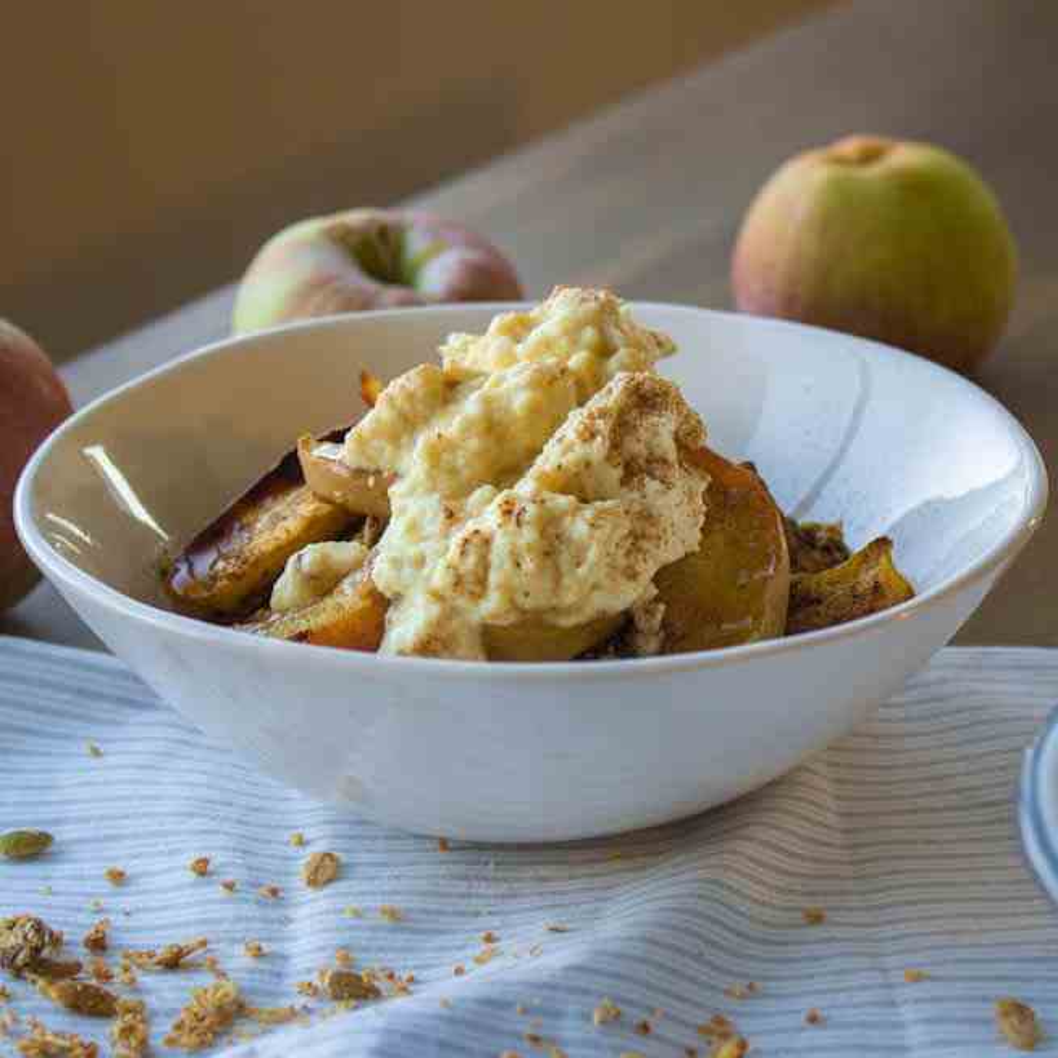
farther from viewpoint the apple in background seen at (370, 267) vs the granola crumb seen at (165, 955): apple in background
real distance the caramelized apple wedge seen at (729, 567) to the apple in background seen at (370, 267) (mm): 293
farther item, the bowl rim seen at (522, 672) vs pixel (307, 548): pixel (307, 548)
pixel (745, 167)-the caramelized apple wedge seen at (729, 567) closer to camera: caramelized apple wedge seen at (729, 567)
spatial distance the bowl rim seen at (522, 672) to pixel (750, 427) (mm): 176
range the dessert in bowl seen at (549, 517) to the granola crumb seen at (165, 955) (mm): 110
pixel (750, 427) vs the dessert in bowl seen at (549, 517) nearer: dessert in bowl seen at (549, 517)
